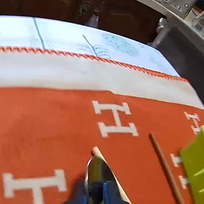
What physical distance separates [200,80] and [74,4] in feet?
1.868

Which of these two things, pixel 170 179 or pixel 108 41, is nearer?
pixel 170 179

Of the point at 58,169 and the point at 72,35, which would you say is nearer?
the point at 58,169

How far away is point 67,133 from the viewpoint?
0.479 ft

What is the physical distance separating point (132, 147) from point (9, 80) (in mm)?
141

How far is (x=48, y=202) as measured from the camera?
0.100 m

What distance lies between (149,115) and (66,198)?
0.491ft

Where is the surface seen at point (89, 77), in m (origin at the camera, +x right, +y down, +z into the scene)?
(-0.015, -0.030, 0.215)

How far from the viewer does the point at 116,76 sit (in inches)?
9.56

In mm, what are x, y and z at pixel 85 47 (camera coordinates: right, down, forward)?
(-25, -90, 277)

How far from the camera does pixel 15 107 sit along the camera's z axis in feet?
0.463

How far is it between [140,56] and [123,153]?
0.251 metres

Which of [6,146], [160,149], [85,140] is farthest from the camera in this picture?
[160,149]

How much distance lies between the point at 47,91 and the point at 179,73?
0.682 metres

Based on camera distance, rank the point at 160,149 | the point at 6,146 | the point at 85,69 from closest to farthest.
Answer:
the point at 6,146 → the point at 160,149 → the point at 85,69

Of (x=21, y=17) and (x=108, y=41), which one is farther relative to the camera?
(x=108, y=41)

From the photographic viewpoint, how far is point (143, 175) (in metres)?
0.151

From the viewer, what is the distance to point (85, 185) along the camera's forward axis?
4.10 inches

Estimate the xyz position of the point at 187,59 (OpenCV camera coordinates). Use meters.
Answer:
(0.362, -0.199, 0.682)

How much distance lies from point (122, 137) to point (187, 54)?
2.190 feet

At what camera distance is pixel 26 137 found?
0.127 metres

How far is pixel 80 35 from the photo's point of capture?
12.11 inches

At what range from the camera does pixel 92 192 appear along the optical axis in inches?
3.98
